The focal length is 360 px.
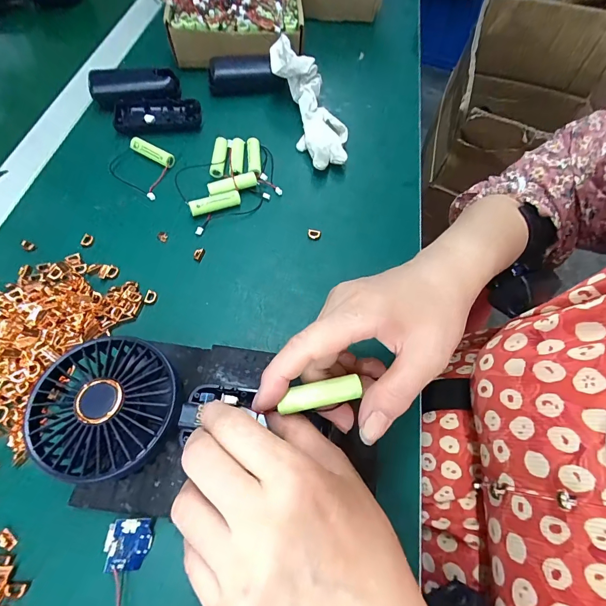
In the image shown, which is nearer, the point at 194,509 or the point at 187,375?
the point at 194,509

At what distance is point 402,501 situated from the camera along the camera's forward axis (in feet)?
0.819

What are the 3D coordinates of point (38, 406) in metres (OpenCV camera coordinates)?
(-0.161, 0.063, 0.218)

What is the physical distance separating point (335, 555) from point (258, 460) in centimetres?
5.1

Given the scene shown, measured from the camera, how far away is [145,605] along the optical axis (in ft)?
0.708

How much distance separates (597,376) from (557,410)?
29 mm

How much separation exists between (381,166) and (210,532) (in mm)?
381

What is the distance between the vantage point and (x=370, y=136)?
0.429 meters

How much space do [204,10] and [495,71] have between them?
1.880 ft

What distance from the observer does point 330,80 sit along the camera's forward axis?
46.4 centimetres

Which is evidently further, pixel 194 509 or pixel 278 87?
pixel 278 87

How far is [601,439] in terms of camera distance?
0.189 meters

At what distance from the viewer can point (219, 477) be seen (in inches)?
6.34

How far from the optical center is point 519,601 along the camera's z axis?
19.1 cm

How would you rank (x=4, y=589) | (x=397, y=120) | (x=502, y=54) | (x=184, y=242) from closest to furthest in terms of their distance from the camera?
(x=4, y=589), (x=184, y=242), (x=397, y=120), (x=502, y=54)

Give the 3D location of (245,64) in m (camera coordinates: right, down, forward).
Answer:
(-0.071, -0.293, 0.440)

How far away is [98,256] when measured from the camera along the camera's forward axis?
13.11 inches

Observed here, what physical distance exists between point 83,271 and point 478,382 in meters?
0.342

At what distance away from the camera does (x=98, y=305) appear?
301 millimetres

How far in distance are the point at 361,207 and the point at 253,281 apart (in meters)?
0.146

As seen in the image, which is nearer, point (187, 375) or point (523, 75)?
point (187, 375)

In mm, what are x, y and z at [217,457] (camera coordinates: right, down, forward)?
(-39, 71, 165)

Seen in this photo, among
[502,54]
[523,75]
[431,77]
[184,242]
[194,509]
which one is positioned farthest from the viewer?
[431,77]
